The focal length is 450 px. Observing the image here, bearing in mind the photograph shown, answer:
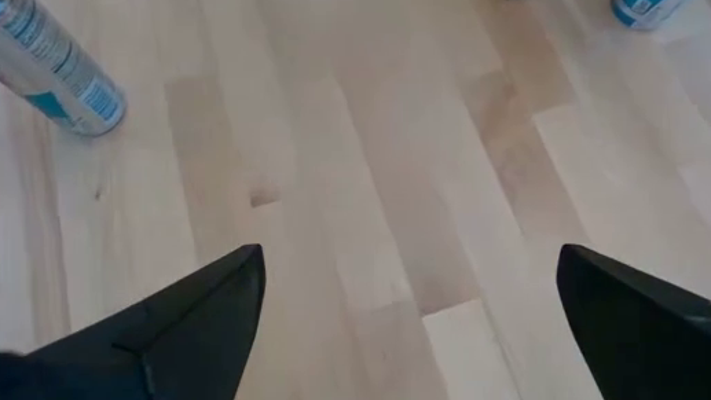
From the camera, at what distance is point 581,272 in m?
0.10

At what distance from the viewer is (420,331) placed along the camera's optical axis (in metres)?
0.31

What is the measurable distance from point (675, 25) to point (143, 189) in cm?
47.9

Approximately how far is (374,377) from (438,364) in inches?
1.73

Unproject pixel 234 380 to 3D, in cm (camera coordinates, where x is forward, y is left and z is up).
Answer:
(8.9, 2.4, -3.5)

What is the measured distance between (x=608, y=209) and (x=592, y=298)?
11.12 inches

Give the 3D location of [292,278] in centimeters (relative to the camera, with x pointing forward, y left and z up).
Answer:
(32.6, 4.5, -5.6)

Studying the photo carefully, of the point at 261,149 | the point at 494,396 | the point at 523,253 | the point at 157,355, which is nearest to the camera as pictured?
the point at 157,355

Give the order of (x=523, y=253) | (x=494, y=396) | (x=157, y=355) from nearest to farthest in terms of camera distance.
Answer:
(x=157, y=355) < (x=494, y=396) < (x=523, y=253)

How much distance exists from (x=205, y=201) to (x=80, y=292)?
0.11m

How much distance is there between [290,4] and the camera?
0.40 meters

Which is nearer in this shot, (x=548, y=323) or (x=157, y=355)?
(x=157, y=355)

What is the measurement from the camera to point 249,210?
343mm

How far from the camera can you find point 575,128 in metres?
0.36

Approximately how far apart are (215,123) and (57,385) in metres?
0.34

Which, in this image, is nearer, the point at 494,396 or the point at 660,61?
the point at 494,396

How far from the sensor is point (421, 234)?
0.33 meters

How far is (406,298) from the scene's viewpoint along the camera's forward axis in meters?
0.32

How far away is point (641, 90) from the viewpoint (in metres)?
0.37

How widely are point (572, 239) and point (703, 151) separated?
140 millimetres

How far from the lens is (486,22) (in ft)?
1.29

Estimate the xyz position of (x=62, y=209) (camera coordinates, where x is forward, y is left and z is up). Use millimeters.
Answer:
(348, 223, -7)
